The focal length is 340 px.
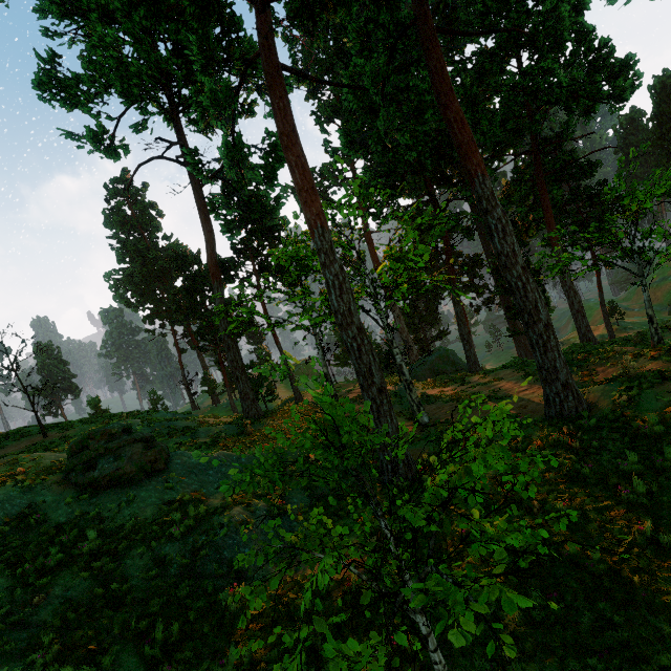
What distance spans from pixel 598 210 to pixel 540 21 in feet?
64.6

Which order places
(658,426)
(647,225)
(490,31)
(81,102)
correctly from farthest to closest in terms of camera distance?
(647,225), (81,102), (490,31), (658,426)

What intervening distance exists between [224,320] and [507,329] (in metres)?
26.8

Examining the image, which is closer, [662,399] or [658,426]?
[658,426]

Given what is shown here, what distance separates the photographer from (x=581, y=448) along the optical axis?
9.74m

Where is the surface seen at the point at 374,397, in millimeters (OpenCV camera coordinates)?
(1304, 2069, 11125)

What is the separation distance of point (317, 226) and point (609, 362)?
14149 mm

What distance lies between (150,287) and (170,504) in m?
52.2

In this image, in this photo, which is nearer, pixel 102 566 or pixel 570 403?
pixel 102 566

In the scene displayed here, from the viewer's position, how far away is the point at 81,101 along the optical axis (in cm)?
1739

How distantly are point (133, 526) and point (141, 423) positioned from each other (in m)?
10.0

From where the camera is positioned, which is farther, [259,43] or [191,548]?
[259,43]

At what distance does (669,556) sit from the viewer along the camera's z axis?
596 cm

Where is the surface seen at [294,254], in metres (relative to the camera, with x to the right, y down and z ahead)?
(-2.08, -4.08, 16.86)

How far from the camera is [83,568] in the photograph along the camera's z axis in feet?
26.4

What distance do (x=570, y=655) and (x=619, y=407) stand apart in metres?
8.85

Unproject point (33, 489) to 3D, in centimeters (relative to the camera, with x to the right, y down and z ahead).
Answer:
(-963, 489, 1068)

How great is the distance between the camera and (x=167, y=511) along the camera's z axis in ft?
32.6

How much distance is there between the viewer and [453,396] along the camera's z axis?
1994cm

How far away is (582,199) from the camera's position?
34562 millimetres

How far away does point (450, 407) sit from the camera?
57.8ft

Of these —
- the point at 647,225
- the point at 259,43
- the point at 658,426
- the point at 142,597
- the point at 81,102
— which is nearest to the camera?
the point at 142,597

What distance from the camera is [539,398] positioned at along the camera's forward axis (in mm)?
14633
